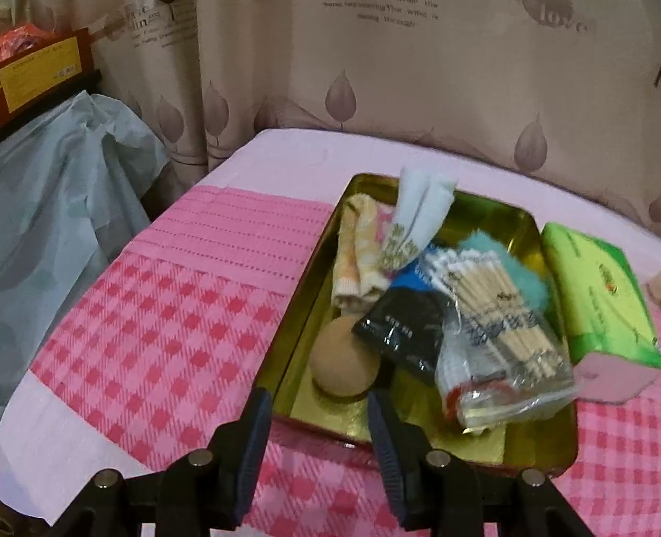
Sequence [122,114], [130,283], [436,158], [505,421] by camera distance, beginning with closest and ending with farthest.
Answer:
[505,421] < [130,283] < [436,158] < [122,114]

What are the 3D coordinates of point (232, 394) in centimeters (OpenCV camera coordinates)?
(-6.3, 8.0, 19.0)

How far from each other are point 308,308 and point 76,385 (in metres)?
0.197

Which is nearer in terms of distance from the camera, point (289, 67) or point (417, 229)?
point (417, 229)

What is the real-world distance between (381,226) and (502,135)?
0.298 meters

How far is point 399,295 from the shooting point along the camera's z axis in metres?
0.182

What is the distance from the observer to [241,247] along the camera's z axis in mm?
294

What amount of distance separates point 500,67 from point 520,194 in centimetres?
17.9

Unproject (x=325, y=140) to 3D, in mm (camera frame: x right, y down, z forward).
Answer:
(-7, -198, 473)

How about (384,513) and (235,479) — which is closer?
(235,479)

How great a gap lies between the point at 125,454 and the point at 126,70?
2.429 feet

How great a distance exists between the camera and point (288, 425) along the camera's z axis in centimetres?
13.4

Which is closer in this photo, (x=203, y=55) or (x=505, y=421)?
(x=505, y=421)

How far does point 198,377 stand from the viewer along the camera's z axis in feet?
0.647

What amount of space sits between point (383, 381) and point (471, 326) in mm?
66

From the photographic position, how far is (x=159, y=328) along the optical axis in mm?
227

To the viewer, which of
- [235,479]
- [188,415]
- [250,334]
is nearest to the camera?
[235,479]

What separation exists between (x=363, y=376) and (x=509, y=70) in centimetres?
42.9

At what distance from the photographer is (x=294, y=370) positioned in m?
0.195

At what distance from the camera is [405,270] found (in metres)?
0.205

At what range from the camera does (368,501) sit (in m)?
0.140

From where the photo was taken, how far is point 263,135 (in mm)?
507

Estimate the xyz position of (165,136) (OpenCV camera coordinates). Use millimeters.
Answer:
(-291, -247, 495)
